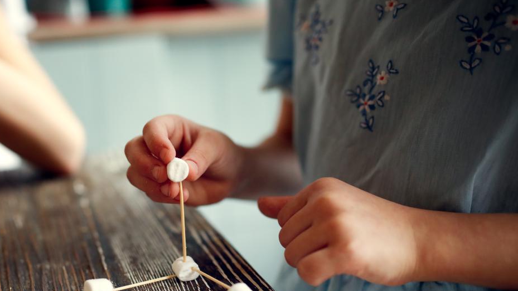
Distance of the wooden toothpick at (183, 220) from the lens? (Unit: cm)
36.1 centimetres
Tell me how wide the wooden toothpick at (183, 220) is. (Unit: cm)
0.2 centimetres
